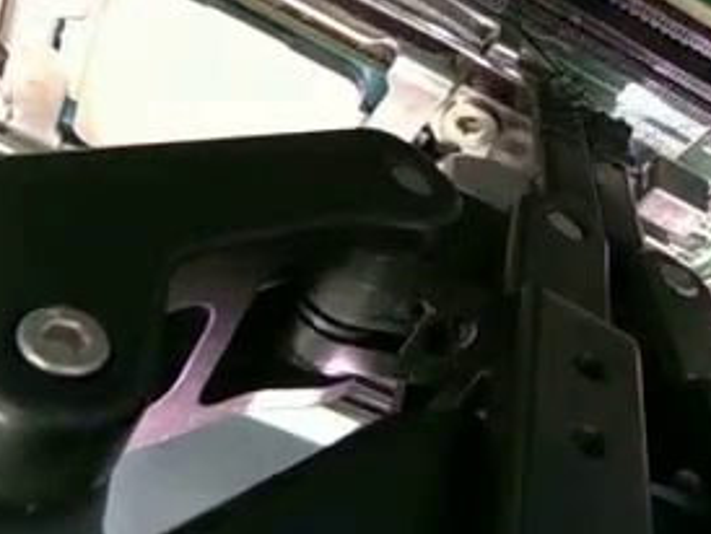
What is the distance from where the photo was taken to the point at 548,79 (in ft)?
0.477

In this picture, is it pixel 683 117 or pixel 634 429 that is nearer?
pixel 634 429

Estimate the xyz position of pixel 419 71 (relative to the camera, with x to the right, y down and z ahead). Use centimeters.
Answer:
(0.9, -2.8, 14.7)

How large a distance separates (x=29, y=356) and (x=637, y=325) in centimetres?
6.5

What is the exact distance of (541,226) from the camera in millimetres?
113

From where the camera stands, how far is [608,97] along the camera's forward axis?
0.488 feet

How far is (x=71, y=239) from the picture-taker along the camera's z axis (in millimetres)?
86

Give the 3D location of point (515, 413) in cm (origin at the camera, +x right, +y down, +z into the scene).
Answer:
(1.3, 1.1, 8.1)

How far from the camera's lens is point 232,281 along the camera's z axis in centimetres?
9.9

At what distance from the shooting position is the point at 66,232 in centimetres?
8.6

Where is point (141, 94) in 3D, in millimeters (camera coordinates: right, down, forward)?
(-33, -27, 164)

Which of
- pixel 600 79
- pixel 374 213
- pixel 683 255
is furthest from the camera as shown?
pixel 683 255

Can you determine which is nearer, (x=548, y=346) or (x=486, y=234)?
(x=548, y=346)

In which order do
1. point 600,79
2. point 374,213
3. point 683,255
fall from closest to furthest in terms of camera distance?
point 374,213 < point 600,79 < point 683,255

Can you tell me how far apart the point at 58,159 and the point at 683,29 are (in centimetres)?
8.0

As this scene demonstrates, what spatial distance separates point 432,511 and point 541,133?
70 mm

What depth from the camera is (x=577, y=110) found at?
0.144 metres

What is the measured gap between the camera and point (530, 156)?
0.440 ft

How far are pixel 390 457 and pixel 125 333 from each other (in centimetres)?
2.2

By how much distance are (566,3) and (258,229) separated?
0.196 feet

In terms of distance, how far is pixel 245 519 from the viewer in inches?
2.82

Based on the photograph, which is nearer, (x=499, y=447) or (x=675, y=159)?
(x=499, y=447)

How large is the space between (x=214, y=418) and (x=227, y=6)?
6.4cm
